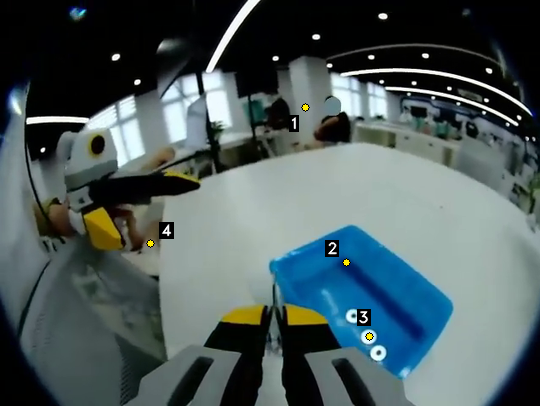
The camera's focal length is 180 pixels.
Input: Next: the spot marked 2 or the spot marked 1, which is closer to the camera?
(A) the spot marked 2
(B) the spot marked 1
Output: A
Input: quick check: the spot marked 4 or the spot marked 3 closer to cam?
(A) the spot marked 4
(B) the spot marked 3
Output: B
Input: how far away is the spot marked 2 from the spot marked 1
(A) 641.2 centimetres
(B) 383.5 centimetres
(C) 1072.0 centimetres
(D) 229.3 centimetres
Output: B
